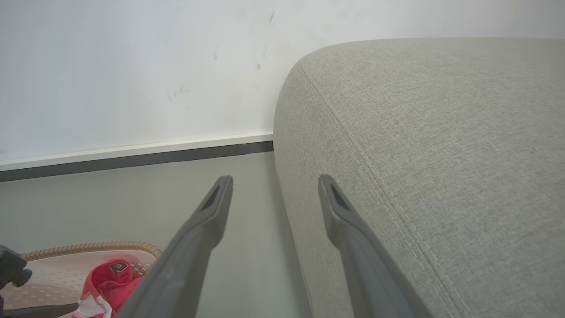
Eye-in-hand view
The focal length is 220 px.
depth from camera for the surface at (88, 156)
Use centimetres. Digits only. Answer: 53.0
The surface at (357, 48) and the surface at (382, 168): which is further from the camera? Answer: surface at (357, 48)
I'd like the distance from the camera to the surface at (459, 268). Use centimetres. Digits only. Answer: 11.1
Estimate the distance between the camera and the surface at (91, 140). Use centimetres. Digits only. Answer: 51.6
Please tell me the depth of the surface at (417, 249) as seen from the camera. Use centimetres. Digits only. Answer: 12.7
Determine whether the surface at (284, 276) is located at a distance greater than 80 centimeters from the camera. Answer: Nope
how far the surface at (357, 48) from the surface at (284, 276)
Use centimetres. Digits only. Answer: 39.4
